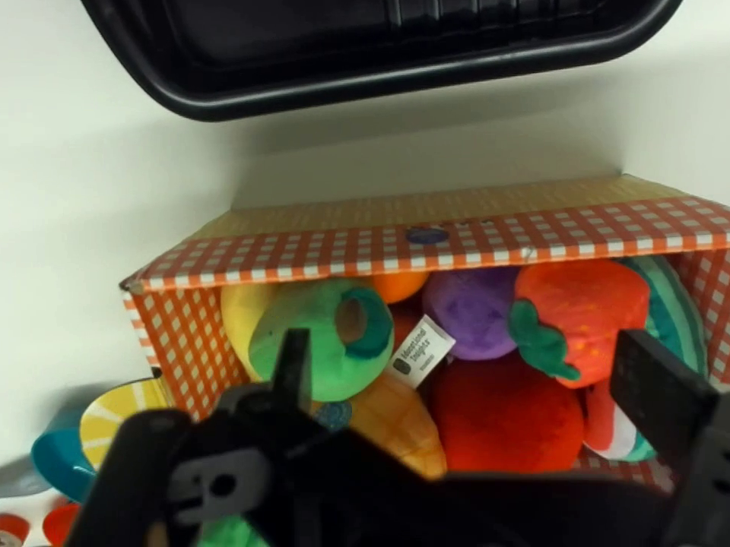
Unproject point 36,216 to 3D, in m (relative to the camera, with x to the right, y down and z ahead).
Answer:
(-0.195, -0.034, 0.327)

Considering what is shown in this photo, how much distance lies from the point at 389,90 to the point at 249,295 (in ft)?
0.393

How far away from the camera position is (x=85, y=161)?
1.008 ft

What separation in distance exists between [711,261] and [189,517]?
0.231m

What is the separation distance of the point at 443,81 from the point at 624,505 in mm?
217

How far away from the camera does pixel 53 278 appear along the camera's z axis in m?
0.353

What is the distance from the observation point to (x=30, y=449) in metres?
0.452

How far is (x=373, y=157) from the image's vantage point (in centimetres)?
30.8

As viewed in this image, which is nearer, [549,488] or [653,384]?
[549,488]

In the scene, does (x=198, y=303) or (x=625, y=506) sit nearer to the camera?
(x=625, y=506)

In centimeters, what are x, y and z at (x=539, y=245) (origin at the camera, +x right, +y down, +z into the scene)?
(6.8, -1.1, 22.0)

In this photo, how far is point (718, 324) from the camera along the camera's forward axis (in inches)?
9.31

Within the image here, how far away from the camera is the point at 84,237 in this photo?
1.101 ft

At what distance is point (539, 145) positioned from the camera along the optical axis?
303 millimetres

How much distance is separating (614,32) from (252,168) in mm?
189

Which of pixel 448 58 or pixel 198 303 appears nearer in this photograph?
pixel 448 58

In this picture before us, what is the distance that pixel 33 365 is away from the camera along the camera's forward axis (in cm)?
39.7

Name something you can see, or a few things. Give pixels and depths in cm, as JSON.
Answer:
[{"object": "strawberry", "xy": [591, 311], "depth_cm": 21.1}, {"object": "purple fruit", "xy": [471, 311], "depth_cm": 26.7}, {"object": "green pear", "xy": [319, 311], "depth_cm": 22.9}, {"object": "red fruit", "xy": [504, 425], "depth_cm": 27.7}]
